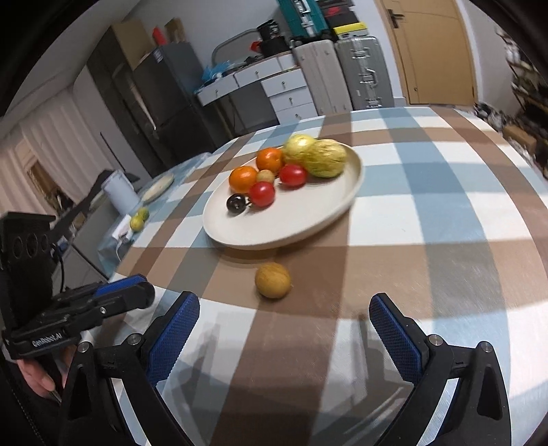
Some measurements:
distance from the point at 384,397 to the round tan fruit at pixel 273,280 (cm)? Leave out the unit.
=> 11.5
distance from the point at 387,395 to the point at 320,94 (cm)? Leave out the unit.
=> 201.7
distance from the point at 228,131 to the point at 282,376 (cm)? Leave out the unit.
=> 264.3
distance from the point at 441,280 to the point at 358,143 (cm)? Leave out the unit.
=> 25.8
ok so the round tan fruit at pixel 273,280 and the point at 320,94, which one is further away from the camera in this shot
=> point at 320,94
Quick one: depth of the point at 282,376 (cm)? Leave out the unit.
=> 12.1
